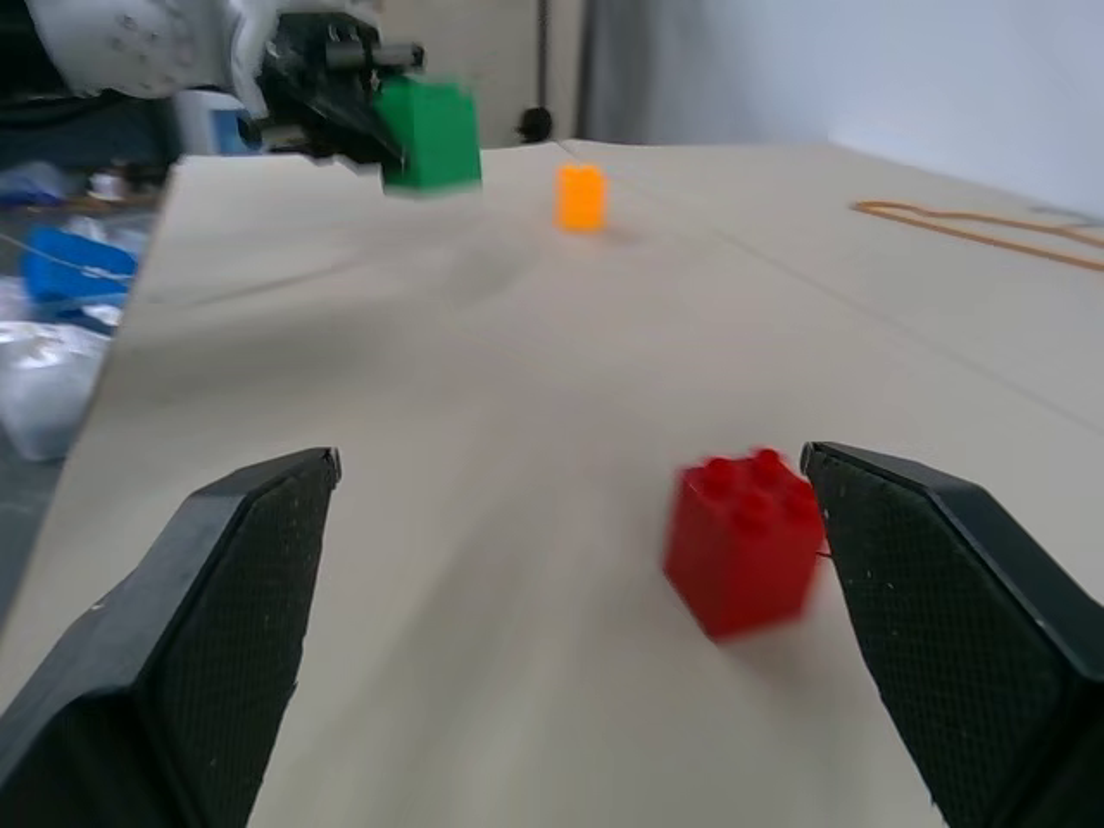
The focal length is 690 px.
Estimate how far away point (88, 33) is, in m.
0.313
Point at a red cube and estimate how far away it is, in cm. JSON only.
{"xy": [746, 542], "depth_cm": 16.6}
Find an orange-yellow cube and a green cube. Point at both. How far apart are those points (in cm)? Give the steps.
Orange-yellow cube: at (580, 181), depth ≈ 48.2 cm
Green cube: at (432, 116), depth ≈ 32.0 cm
Offset in the image plane ≈ 8.3 cm
Depth offset = 48.2 - 32.0 = 16.2 cm
Distance = √(offset in the image plane² + depth offset²) = √(8.3² + 16.2²) = 18.2 cm
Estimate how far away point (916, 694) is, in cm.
7.4
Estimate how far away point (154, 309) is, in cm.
35.5
